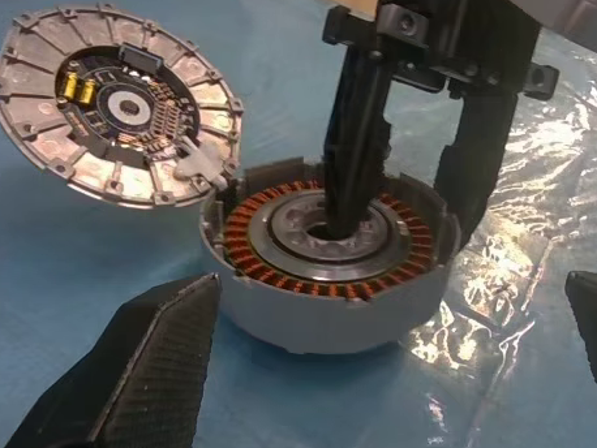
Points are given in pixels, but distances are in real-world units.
**Question:** How much is the distance from the spot at (520, 370) to the spot at (247, 431)?
**Answer:** 109 mm.

**Question:** How much is the distance from the spot at (151, 334) to the spot at (524, 177)?
**Answer:** 300 mm.

**Question:** How much is the distance from the spot at (220, 8) to the spot at (506, 133)?
**Answer:** 374 mm.

